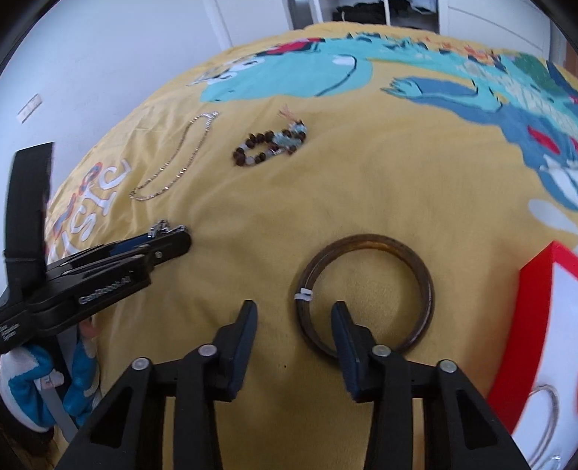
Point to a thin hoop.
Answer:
(545, 422)

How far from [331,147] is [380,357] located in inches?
6.36

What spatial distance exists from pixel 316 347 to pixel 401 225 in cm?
8.7

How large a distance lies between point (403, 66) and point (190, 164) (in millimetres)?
364

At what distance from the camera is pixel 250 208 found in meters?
0.166

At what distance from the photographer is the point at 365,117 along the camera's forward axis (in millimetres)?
195

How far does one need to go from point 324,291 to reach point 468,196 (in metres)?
0.122

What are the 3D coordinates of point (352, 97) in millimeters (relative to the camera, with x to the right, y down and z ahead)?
(72, -161, 224)

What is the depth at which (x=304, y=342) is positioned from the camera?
0.359 ft

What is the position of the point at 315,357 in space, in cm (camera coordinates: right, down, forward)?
(1.3, 6.2, 10.3)

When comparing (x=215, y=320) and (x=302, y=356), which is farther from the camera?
(x=215, y=320)

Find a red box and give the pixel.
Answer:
(530, 311)

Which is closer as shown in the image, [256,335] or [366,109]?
[256,335]

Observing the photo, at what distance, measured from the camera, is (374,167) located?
0.158m

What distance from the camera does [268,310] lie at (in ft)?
0.404

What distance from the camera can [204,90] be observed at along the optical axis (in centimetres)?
37.4

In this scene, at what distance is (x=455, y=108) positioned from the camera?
18.1cm

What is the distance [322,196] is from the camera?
0.155 meters

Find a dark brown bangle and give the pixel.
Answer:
[367,240]

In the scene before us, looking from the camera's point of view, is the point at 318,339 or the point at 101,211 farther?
the point at 101,211
